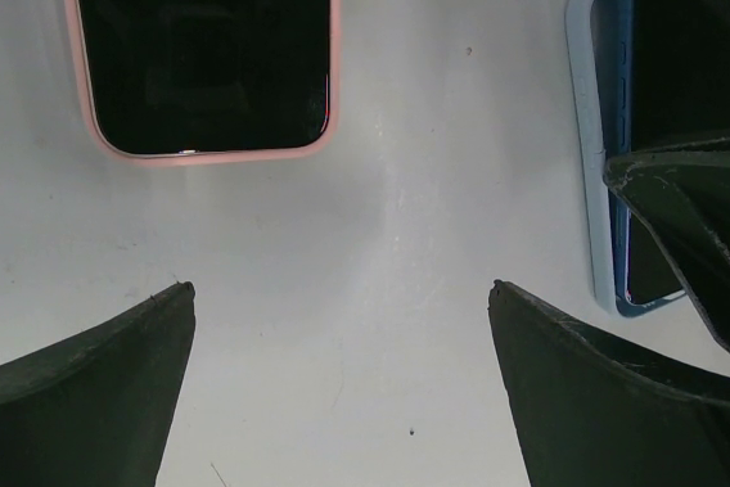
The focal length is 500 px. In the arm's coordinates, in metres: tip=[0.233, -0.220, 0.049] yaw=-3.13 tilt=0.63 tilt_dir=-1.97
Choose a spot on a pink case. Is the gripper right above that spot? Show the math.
Pink case: at (79, 79)
Going straight down, the gripper lands at: (311, 253)
Offset right in the picture ≈ -0.067 m
Offset up in the picture ≈ 0.063 m
Picture right, in the arm's axes = (cos(yaw), sin(yaw)) = (cos(-3.13), sin(-3.13)) = (-1.000, -0.012)
Picture up, in the arm's axes = (-sin(yaw), cos(yaw)) = (0.012, -1.000)
Move = offset right * picture right + offset up * picture up = -0.067 * (-1.000, -0.012) + 0.063 * (0.012, -1.000) = (0.068, -0.062) m
New position = tip + move = (0.233, -0.220) + (0.068, -0.062) = (0.301, -0.282) m
Distance to move = sqrt(0.068^2 + (-0.062)^2) = 0.092 m
Lined up (within 0.02 m)? 0.092 >= 0.02, so no
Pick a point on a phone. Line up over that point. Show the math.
Phone: at (204, 27)
Going straight down, the gripper lands at: (311, 253)
Offset right in the picture ≈ -0.032 m
Offset up in the picture ≈ 0.076 m
Picture right, in the arm's axes = (cos(yaw), sin(yaw)) = (cos(-3.13), sin(-3.13)) = (-1.000, -0.012)
Picture up, in the arm's axes = (-sin(yaw), cos(yaw)) = (0.012, -1.000)
Move = offset right * picture right + offset up * picture up = -0.032 * (-1.000, -0.012) + 0.076 * (0.012, -1.000) = (0.033, -0.076) m
New position = tip + move = (0.233, -0.220) + (0.033, -0.076) = (0.266, -0.296) m
Distance to move = sqrt(0.033^2 + (-0.076)^2) = 0.083 m
Already lined up (within 0.02 m)? 0.083 >= 0.02, so no
